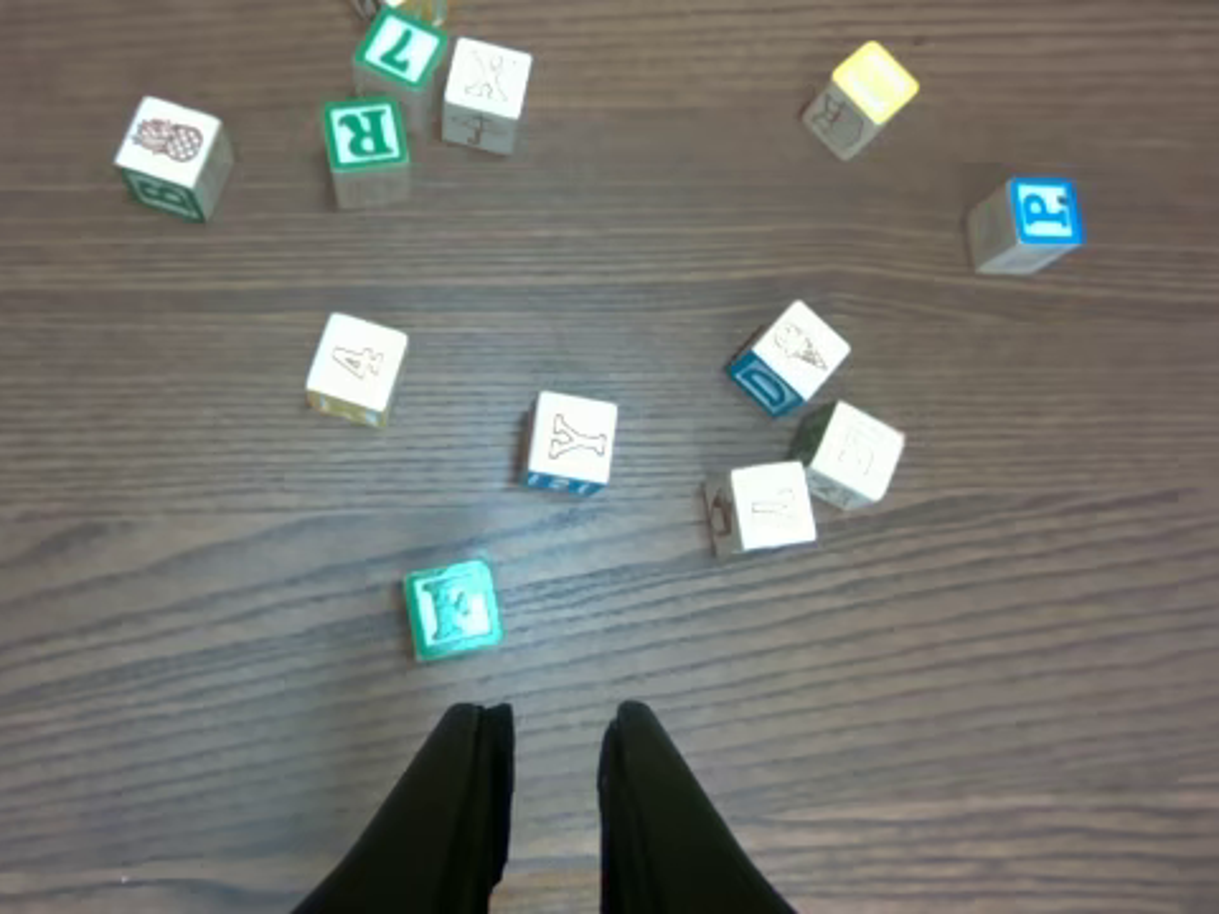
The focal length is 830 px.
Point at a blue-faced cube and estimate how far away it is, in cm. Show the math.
Location: (1027, 217)
Edge pixels: (1025, 178), (1025, 272)
Apparent size = 272 - 178 = 94 px
Actual size: about 4.0 cm
Depth = focal length * actual size / apparent size = 830 * 4.0 / 94 = 35.3 cm
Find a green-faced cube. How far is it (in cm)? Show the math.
Location: (176, 156)
Edge pixels: (157, 206), (194, 112)
Apparent size = sqrt((194 - 157)^2 + (206 - 112)^2) = 101 px
Actual size: about 3.9 cm
Depth = focal length * actual size / apparent size = 830 * 3.9 / 101 = 32.0 cm
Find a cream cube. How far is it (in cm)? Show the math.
Location: (356, 369)
Edge pixels: (315, 359), (396, 381)
Apparent size = sqrt((396 - 315)^2 + (381 - 359)^2) = 84 px
Actual size: about 3.0 cm
Depth = focal length * actual size / apparent size = 830 * 3.0 / 84 = 29.6 cm
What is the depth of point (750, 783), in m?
0.314
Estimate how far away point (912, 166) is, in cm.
38.0
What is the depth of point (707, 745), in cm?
31.5
